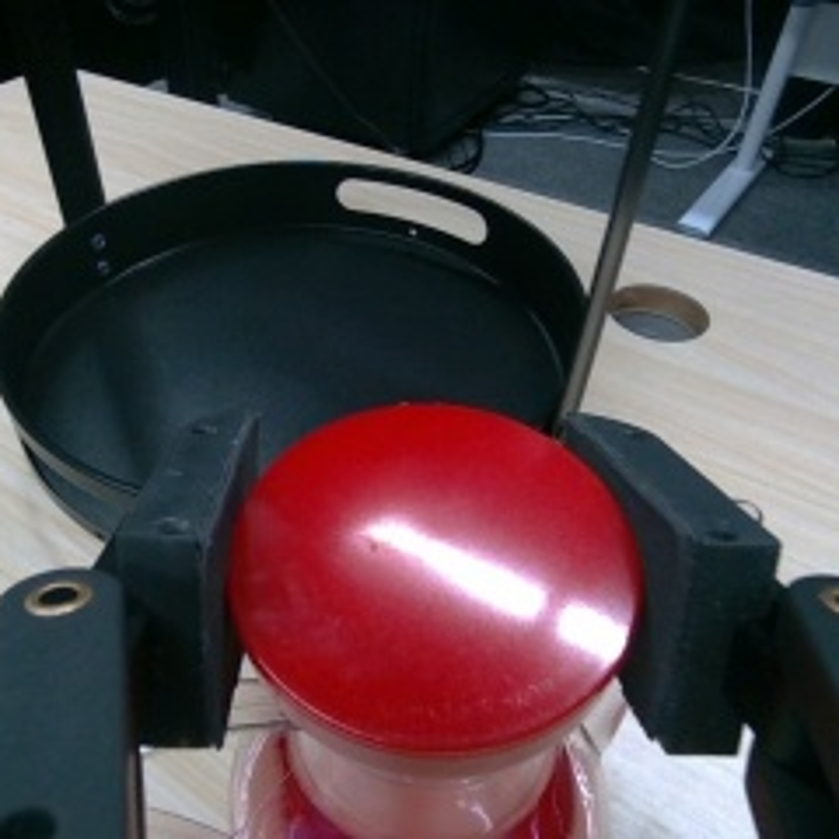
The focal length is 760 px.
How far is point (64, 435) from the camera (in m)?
0.319
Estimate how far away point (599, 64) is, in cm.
212.2
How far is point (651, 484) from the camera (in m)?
0.083
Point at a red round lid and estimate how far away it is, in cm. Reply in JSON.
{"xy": [438, 568], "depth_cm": 7.9}
